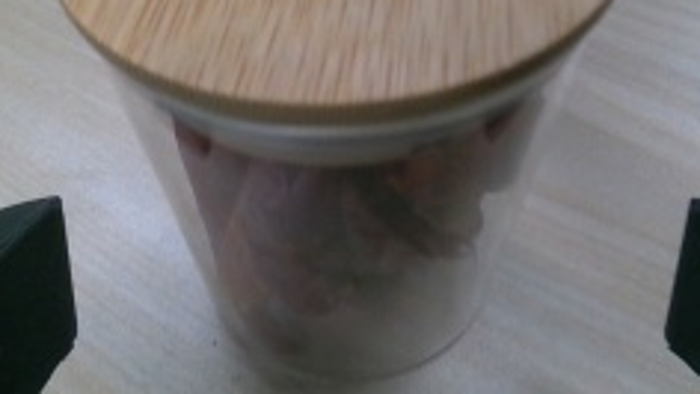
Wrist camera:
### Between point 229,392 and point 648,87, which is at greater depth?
point 648,87

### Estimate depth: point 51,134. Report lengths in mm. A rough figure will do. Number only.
165

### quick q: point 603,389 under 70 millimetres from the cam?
no

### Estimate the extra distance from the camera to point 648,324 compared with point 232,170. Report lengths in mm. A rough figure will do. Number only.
62

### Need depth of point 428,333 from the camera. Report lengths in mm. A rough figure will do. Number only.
120

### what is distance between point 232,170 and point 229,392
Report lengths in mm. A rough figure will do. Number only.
69

